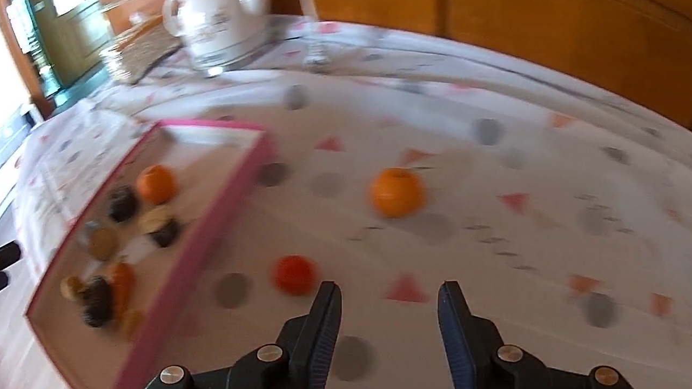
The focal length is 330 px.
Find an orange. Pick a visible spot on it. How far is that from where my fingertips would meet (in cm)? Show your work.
Where the fingertips would meet: pixel (391, 291), depth ≈ 12.9 cm
Orange: pixel (397, 192), depth ≈ 25.6 cm
Forward = object depth − fingertip depth = 25.6 − 12.9 = 12.7 cm
Right of the fingertips ≈ 0.5 cm
Down from the fingertips ≈ -4.2 cm
Distance = √(forward² + right² + down²) = √(12.7² + 0.5² + (-4.2)²) = 13.4 cm
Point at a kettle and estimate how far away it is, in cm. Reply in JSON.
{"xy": [217, 13], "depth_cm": 40.4}
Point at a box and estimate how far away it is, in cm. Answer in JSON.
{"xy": [223, 202], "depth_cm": 25.5}
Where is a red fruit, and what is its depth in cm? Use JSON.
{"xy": [293, 274], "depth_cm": 22.0}
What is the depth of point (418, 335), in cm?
21.1
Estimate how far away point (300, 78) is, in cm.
37.3
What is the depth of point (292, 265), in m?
0.22
